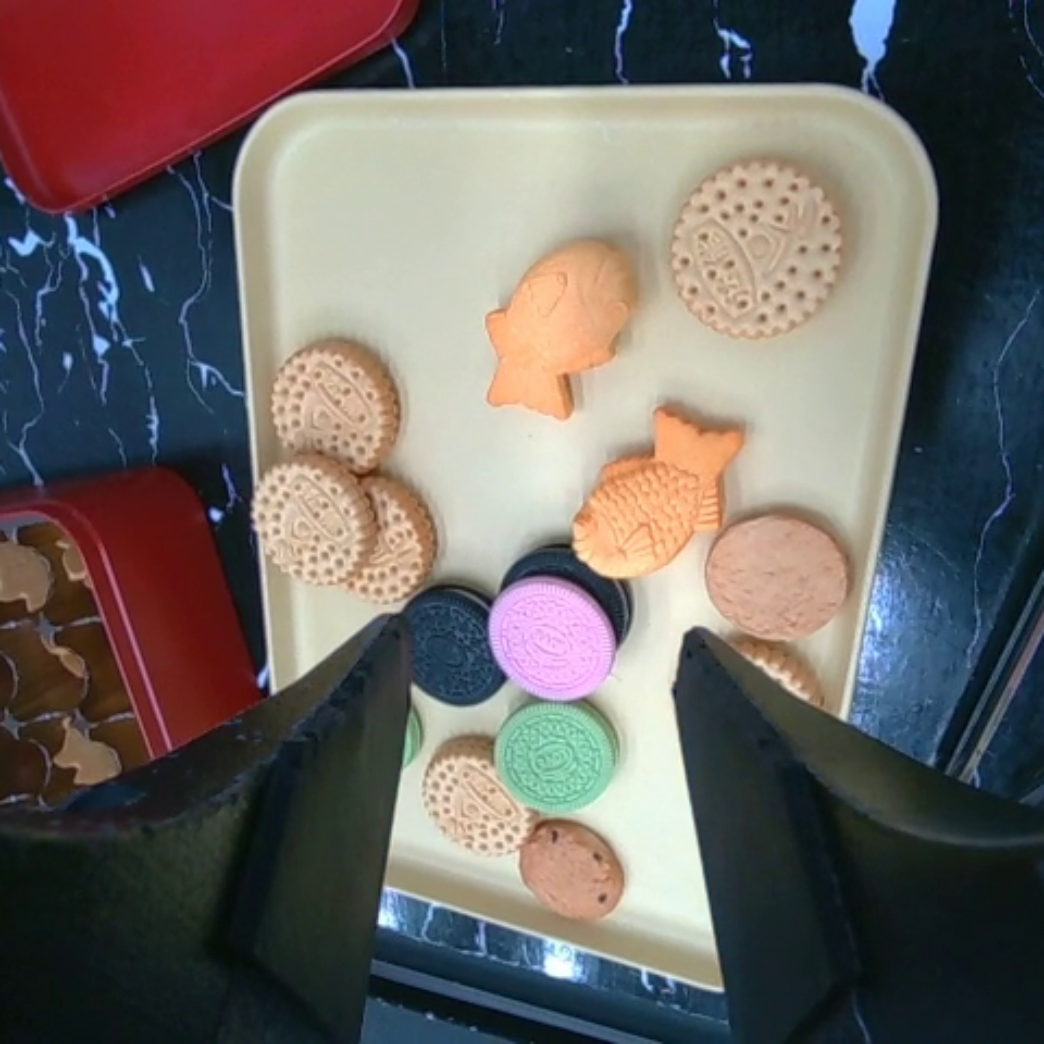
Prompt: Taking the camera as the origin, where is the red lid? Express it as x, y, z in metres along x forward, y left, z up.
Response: 0.306, 0.164, 0.159

